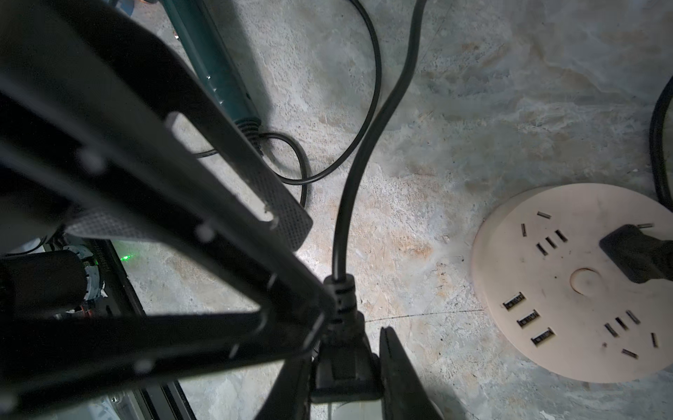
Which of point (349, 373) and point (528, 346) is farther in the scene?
point (528, 346)

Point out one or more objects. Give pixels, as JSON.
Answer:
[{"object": "black plug", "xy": [344, 359]}]

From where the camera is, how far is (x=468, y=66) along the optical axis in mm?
181

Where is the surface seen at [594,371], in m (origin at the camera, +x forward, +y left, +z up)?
(0.137, -0.147, -0.089)

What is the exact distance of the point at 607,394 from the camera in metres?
0.159

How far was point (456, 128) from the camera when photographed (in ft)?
0.601

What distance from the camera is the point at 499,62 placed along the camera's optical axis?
176 millimetres

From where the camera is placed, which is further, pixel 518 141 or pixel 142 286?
pixel 142 286

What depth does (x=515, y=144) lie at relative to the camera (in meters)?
0.173

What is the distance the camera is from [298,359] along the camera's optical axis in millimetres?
75

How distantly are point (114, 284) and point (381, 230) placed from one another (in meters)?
0.302

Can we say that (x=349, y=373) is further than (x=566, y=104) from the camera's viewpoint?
No

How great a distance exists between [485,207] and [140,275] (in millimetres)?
350

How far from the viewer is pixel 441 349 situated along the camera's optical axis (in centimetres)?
18.5

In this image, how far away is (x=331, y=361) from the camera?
78 mm

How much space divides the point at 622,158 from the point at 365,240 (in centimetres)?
18.2

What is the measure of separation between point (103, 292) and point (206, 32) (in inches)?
10.96

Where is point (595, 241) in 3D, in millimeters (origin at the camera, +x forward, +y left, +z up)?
(137, -147, -18)
